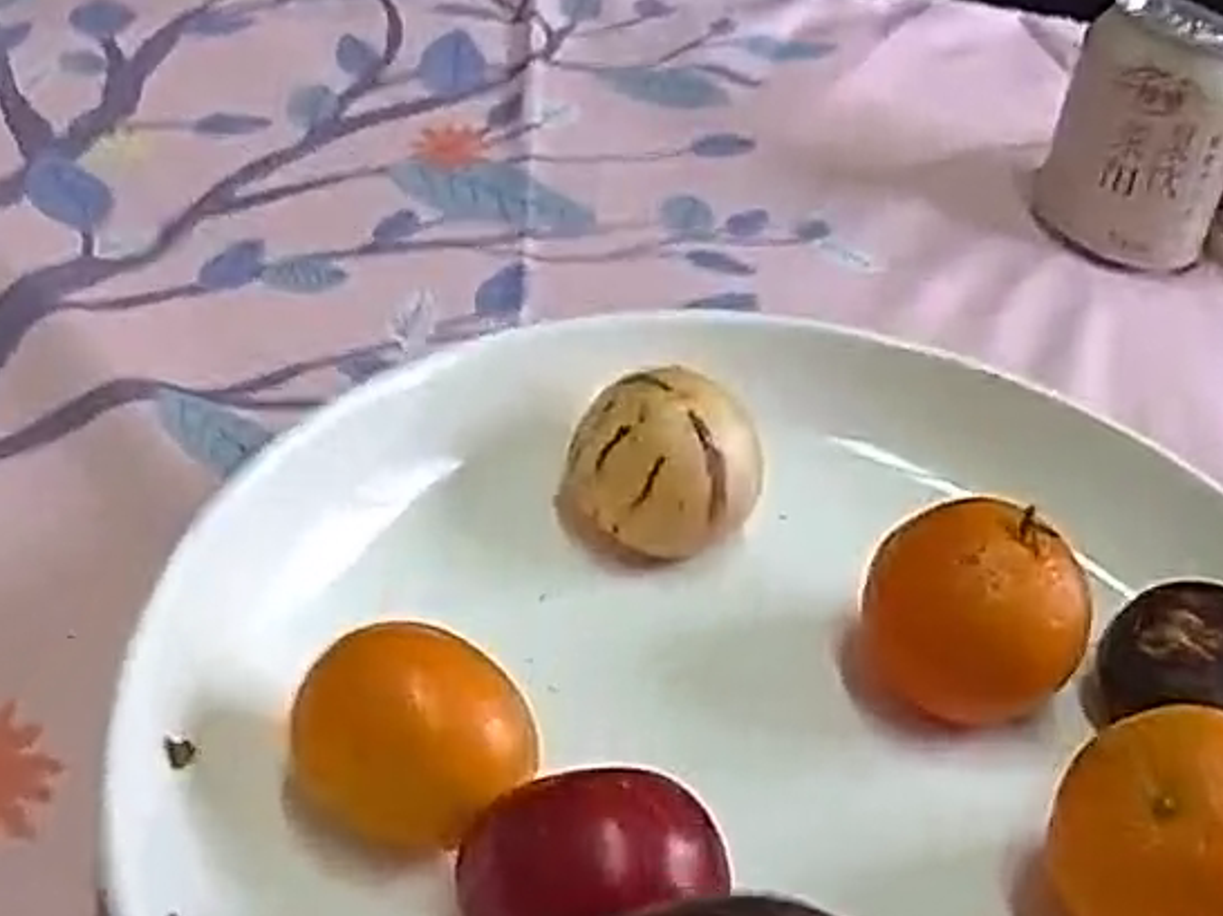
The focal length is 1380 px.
If you crop this photo a little at a time from the top edge, which of the red tomato at pixel (590, 863) or the pale striped fruit at pixel (664, 464) gets cut off first?
=> The pale striped fruit
If paint floods the photo upward from the bottom, does the red tomato at pixel (590, 863) stay clear of it longer than the pale striped fruit at pixel (664, 464)?
=> No
